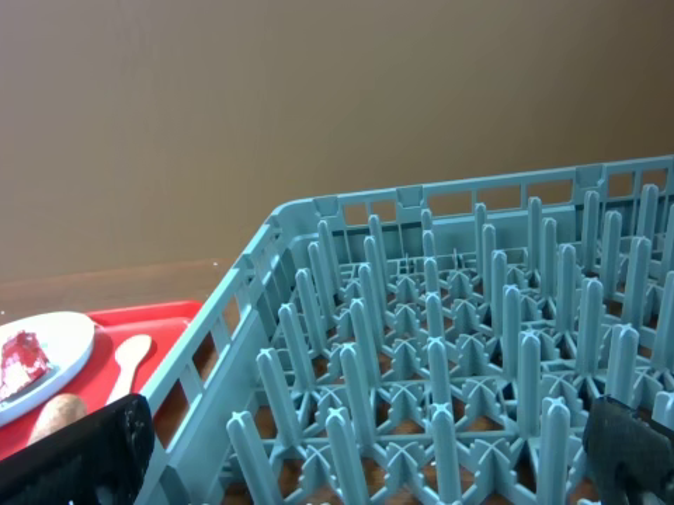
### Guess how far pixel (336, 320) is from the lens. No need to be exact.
45 centimeters

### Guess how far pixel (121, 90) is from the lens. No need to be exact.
60 centimeters

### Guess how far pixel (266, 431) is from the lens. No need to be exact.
35 centimeters

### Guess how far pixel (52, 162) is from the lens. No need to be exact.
65 centimeters

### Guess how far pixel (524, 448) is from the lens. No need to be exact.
28 centimeters

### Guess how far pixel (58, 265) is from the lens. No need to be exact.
72 centimeters

